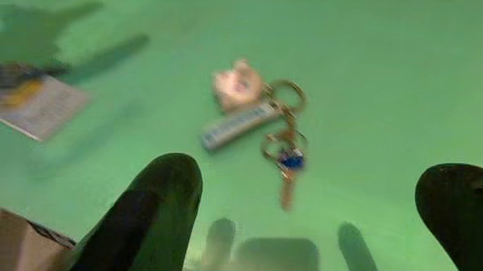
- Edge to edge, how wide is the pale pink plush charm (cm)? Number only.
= 3.4
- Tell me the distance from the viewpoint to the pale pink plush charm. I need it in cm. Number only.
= 25.7
